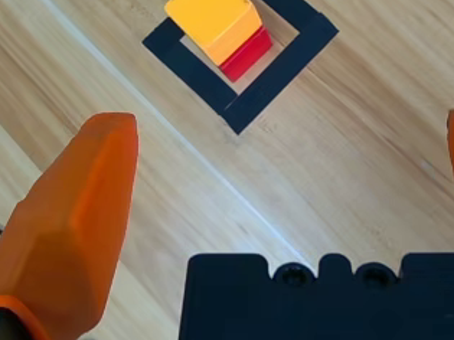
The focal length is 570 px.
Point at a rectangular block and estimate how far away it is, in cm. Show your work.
Pixel: (260, 43)
Edge pixels: (227, 75), (268, 33)
Span in the image = √((268 − 227)² + (75 − 33)²) = 59 px
Actual span ≈ 4.0 cm
Distance from the camera = focal length × actual span ÷ span in the image = 570 × 4.0 ÷ 59 = 38.6 cm
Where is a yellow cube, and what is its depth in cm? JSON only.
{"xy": [215, 15], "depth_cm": 32.8}
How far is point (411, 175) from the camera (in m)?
0.374
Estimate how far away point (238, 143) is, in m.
0.394
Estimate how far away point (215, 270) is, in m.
0.081
